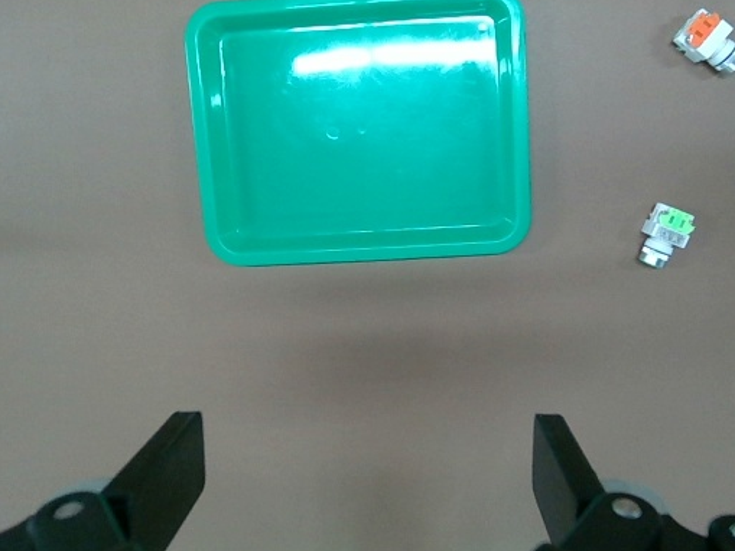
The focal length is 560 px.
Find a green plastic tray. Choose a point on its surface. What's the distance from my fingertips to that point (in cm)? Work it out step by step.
Where the fingertips would meet: at (370, 426), depth ≈ 16.4 cm
Green plastic tray: at (361, 126), depth ≈ 57.7 cm
Forward = object depth − fingertip depth = 57.7 − 16.4 = 41.3 cm
Right of the fingertips ≈ -3.5 cm
Down from the fingertips ≈ -15.4 cm
Total distance = √(forward² + right² + down²) = √(41.3² + (-3.5)² + (-15.4)²) = 44.2 cm
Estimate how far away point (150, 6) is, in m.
0.571
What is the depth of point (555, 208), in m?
0.581
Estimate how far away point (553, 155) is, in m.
0.574
